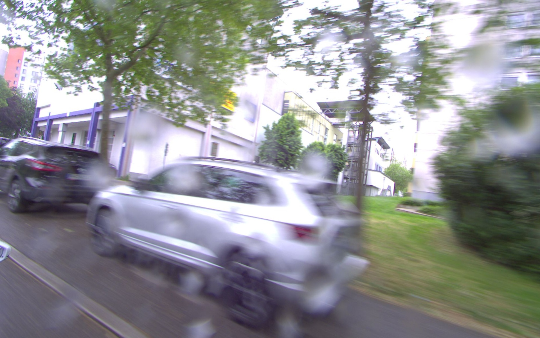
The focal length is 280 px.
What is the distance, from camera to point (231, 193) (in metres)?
3.11

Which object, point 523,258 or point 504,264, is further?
point 504,264

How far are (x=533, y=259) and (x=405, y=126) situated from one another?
5.03 metres

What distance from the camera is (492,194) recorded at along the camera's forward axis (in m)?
9.38

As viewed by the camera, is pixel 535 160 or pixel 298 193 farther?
pixel 535 160

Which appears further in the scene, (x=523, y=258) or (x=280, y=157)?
(x=280, y=157)

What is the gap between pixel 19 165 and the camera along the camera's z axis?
549 cm

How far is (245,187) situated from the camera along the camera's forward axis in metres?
3.06

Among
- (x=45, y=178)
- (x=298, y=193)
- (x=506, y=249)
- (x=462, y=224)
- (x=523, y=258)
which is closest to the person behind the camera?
(x=298, y=193)

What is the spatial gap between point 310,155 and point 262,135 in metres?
8.12

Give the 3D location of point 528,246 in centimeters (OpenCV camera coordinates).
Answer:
(637, 166, 687)

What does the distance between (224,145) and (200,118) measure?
13874mm

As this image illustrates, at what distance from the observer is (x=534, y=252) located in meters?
6.68

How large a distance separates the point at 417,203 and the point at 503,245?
17747mm

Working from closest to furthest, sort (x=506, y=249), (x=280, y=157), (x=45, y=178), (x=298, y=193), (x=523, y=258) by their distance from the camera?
(x=298, y=193) → (x=45, y=178) → (x=523, y=258) → (x=506, y=249) → (x=280, y=157)

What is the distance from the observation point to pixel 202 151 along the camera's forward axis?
83.6 feet

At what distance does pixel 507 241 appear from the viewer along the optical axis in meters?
7.65

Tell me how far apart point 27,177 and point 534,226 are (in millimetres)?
11884

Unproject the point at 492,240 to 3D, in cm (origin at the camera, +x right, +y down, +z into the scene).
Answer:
(639, 179, 803)

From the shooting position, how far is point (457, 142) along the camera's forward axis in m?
10.7

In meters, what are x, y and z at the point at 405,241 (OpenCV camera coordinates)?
(3.95, 1.84, 8.15)

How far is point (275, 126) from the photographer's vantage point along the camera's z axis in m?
32.1

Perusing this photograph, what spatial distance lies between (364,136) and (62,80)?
1431 cm
